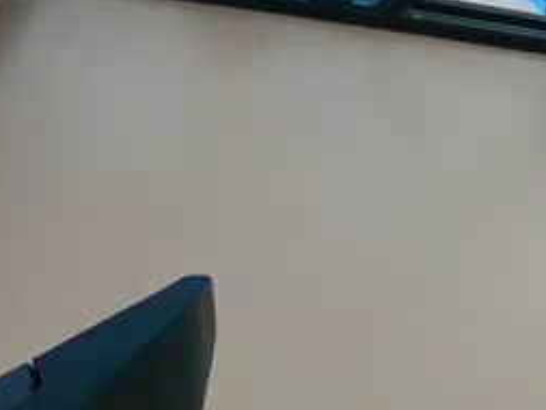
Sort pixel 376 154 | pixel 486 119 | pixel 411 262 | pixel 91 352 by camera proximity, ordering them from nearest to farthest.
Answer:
pixel 91 352, pixel 411 262, pixel 376 154, pixel 486 119

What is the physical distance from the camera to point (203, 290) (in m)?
0.10

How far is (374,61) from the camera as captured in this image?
623mm

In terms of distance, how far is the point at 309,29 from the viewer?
66.2 centimetres

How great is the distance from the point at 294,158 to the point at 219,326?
0.533ft

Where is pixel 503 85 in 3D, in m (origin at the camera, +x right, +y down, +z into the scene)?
(0.217, -0.113, 0.631)

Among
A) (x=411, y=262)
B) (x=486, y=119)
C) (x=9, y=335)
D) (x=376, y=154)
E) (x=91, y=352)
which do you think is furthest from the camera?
(x=486, y=119)

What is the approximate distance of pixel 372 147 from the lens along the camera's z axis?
19.24 inches

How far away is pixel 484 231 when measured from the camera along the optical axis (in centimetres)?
42.0

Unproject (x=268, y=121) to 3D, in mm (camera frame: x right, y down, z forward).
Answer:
(-1, -59, 495)

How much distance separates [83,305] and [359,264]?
5.54 inches

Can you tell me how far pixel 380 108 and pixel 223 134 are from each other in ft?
0.46

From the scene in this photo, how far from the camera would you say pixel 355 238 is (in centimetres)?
39.6

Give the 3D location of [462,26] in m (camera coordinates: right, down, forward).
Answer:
(0.189, -0.177, 0.671)

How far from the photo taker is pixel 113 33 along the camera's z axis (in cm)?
57.5

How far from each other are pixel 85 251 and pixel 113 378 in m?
0.29

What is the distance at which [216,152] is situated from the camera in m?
0.45

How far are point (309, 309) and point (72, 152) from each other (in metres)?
0.18

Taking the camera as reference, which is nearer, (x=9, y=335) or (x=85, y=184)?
(x=9, y=335)

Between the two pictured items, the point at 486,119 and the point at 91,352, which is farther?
the point at 486,119

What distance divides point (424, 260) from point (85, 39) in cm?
32.6

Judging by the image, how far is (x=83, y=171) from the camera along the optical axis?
0.41 meters

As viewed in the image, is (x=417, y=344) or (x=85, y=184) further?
(x=85, y=184)
